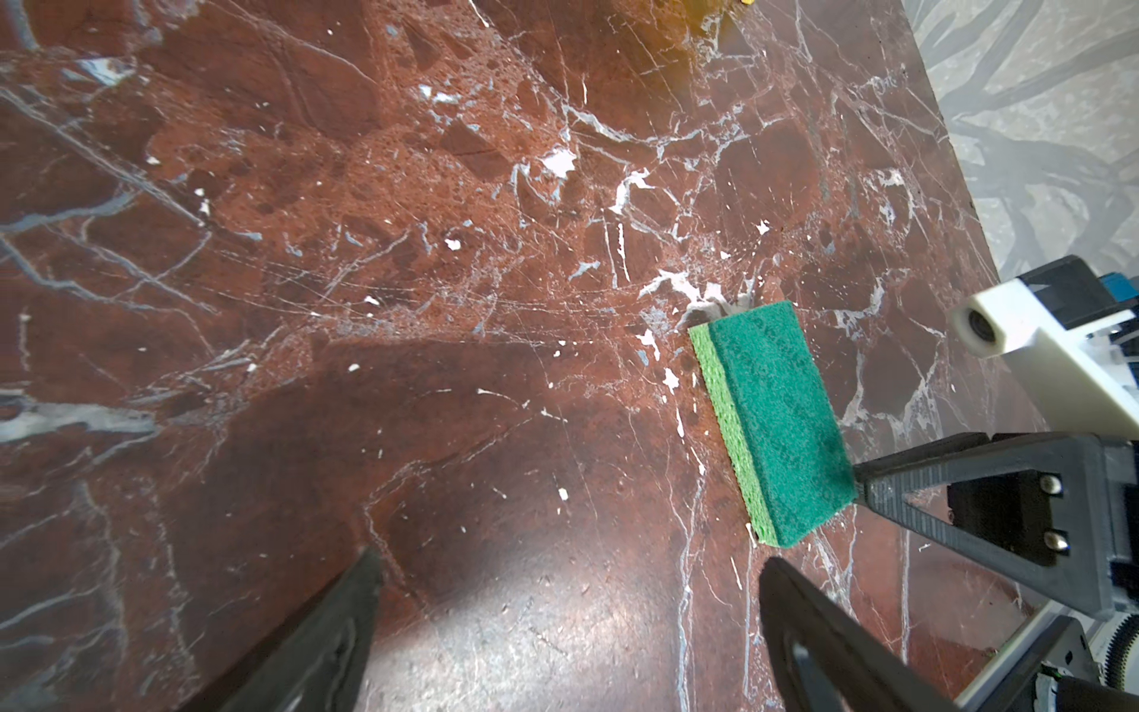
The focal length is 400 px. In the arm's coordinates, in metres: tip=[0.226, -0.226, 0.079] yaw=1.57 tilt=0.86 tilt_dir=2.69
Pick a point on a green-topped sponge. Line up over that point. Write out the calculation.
Green-topped sponge: at (757, 364)
Where the gripper would land: (480, 544)
Error right in the image ~ 0.145 m
Error up in the image ~ 0.079 m
Image right, in the arm's axes = (cos(yaw), sin(yaw)) = (cos(1.57), sin(1.57)) = (0.001, 1.000)
Image up, in the arm's axes = (-sin(yaw), cos(yaw)) = (-1.000, 0.001)
Move = error right * image right + error up * image up = 0.145 * (0.001, 1.000) + 0.079 * (-1.000, 0.001) = (-0.079, 0.145) m
Goal = tip + move = (0.226, -0.226) + (-0.079, 0.145) = (0.147, -0.081) m
Distance to move = sqrt((-0.079)**2 + 0.145**2) = 0.165 m
Lined up before moving (within 0.02 m)? 0.165 >= 0.02, so no
